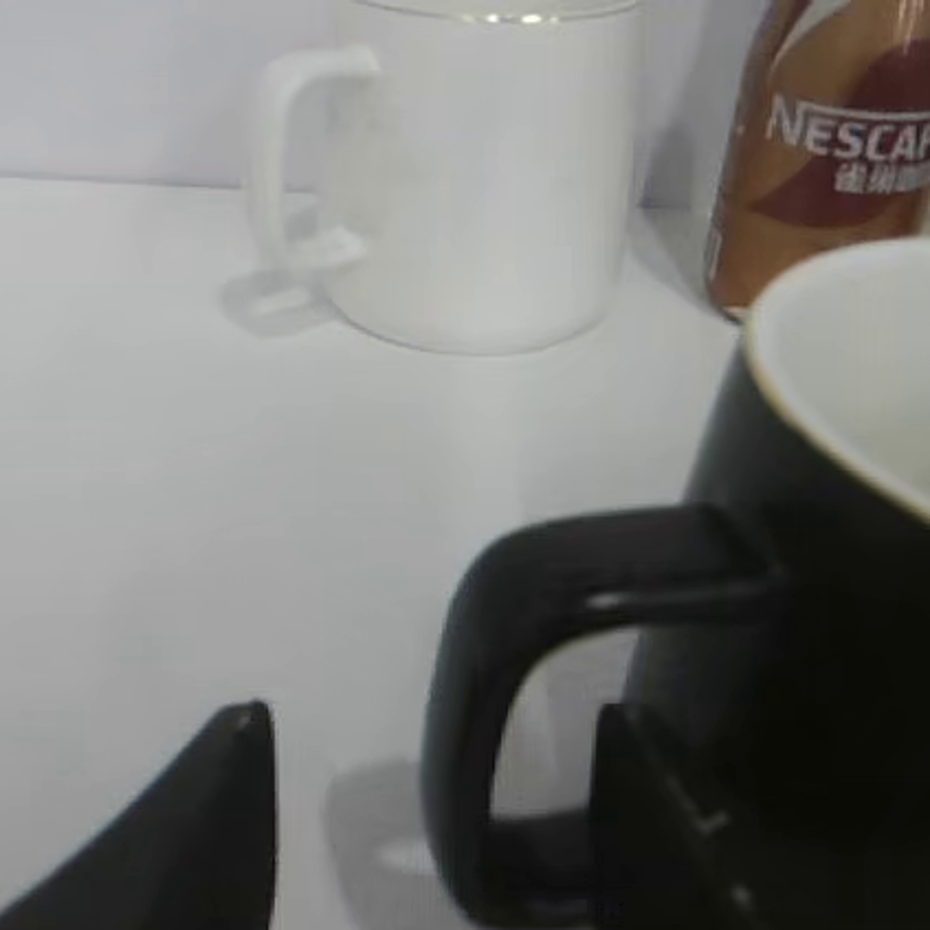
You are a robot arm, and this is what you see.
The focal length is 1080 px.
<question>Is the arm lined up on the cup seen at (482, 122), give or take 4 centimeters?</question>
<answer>No.</answer>
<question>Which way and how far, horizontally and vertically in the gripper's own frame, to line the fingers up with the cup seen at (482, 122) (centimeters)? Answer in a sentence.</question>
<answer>It's 1 centimeter to the right and 6 centimeters up.</answer>
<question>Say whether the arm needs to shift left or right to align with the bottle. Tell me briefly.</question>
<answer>Should be right.</answer>
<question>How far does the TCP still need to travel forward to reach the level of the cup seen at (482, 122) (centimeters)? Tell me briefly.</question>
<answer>Approximately 18 centimeters.</answer>
